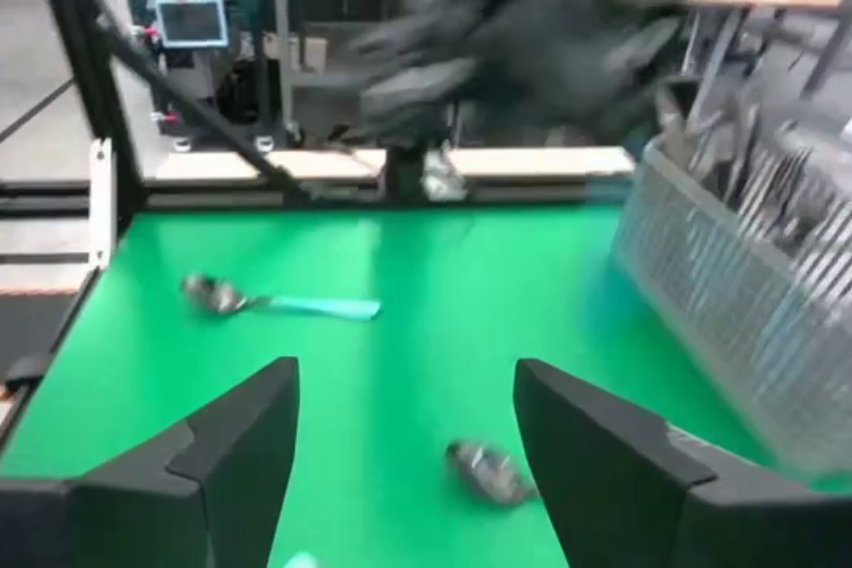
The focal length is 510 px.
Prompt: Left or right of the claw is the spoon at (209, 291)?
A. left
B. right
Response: A. left

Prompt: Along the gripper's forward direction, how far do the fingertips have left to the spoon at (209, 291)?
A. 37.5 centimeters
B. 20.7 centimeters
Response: A. 37.5 centimeters

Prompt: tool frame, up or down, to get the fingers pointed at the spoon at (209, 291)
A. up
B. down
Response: B. down

